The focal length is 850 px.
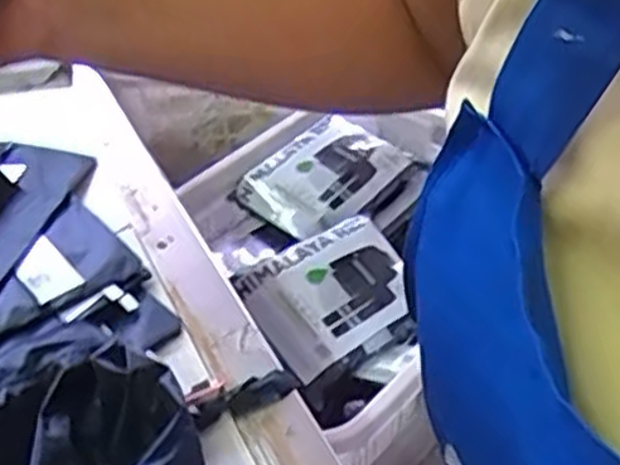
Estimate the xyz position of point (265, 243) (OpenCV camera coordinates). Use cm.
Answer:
(-9.1, 2.3, 172.7)

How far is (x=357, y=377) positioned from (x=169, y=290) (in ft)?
2.474

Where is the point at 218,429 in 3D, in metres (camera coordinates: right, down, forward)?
(-0.063, 0.134, 0.581)

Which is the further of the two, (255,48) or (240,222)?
(240,222)

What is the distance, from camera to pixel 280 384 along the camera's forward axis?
23.96 inches

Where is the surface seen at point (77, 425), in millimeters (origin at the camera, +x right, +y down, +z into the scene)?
(-151, 125, 548)

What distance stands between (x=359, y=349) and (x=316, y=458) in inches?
34.22

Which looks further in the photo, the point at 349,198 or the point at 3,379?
the point at 349,198

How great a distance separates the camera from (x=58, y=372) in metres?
0.562

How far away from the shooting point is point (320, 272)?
1.525 meters

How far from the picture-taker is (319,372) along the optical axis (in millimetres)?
1399

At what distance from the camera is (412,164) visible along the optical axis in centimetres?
179.8

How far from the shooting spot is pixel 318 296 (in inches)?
58.65

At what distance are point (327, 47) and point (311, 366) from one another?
100.8cm

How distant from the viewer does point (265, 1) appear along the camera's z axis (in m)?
0.425

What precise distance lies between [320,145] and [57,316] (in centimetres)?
119.7

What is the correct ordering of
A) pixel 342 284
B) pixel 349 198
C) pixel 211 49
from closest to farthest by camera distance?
pixel 211 49 → pixel 342 284 → pixel 349 198

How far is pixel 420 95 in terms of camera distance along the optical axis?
1.535ft

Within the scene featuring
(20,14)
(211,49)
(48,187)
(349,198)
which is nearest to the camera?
(20,14)

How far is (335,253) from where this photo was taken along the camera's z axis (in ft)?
5.106

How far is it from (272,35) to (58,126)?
0.591 m

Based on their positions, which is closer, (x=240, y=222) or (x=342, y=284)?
(x=342, y=284)
